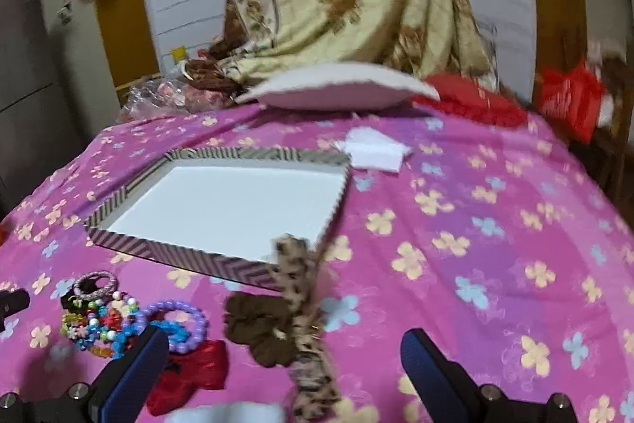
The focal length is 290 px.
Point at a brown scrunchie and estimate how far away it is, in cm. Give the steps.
Position in the image: (259, 321)
Edges: (260, 295), (260, 364)
Span in pixels = 364 - 295 = 69 px
Physical span: about 5.4 cm
Distance from the camera = focal length * physical span / span in pixels = 290 * 5.4 / 69 = 22.7 cm
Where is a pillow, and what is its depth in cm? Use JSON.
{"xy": [330, 86], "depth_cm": 52.7}
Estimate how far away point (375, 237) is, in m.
0.303
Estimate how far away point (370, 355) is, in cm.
20.8
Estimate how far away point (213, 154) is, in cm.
47.0
